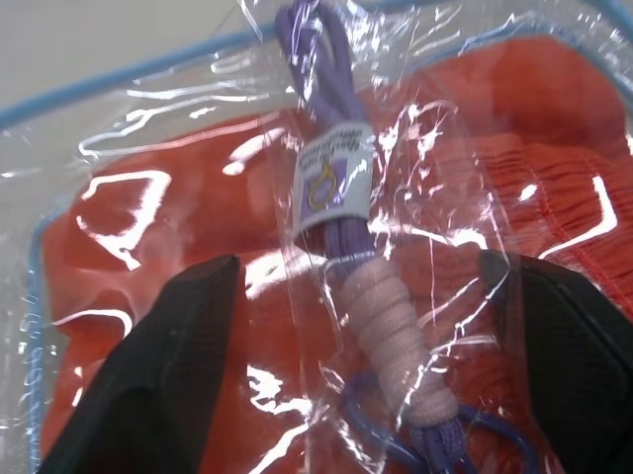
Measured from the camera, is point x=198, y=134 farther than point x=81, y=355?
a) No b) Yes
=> b
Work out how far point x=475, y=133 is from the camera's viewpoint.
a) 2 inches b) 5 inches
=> b
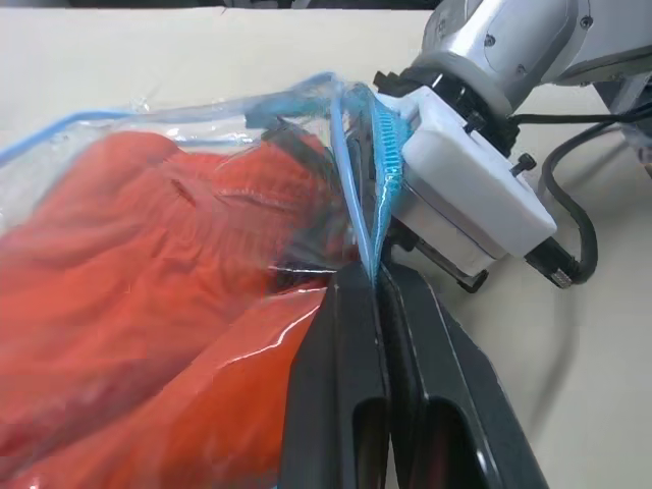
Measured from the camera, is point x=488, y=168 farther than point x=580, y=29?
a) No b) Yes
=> a
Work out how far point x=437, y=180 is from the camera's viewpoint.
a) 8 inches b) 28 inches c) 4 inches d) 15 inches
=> c
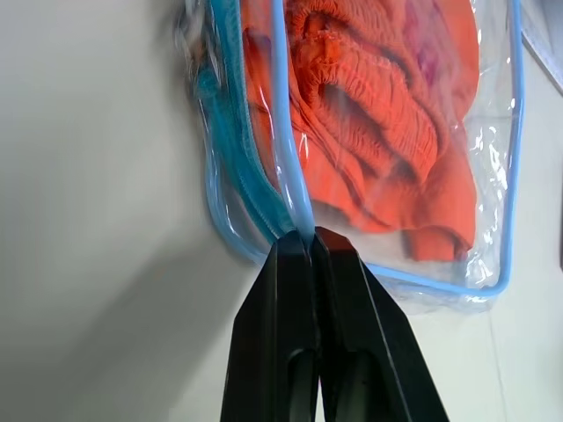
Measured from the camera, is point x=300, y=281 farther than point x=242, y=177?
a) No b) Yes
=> a
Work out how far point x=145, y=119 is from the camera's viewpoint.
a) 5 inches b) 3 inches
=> a
